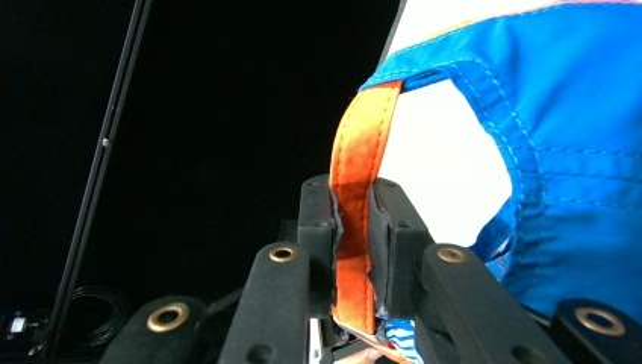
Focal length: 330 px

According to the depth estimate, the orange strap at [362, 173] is 10.5 centimetres from the camera.
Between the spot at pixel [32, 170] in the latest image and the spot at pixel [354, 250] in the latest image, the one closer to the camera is the spot at pixel [354, 250] in the latest image.
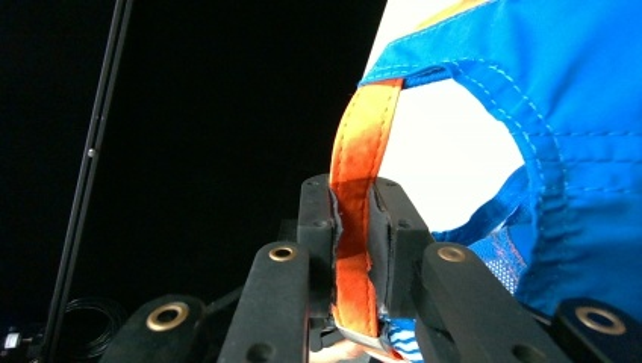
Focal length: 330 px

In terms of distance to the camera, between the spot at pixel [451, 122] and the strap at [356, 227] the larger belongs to the spot at pixel [451, 122].
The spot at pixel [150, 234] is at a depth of 115.9 centimetres.
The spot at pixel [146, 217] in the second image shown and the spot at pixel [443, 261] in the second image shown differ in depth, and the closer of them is the spot at pixel [443, 261] in the second image shown.
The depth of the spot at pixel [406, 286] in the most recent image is 7.8 centimetres.
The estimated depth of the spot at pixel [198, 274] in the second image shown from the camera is 129.7 centimetres.
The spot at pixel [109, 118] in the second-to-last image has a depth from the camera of 95.7 centimetres.
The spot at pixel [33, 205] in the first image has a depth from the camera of 98.3 centimetres.
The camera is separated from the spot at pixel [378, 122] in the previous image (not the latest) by 10.0 centimetres.
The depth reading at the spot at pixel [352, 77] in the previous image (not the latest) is 125.5 centimetres.
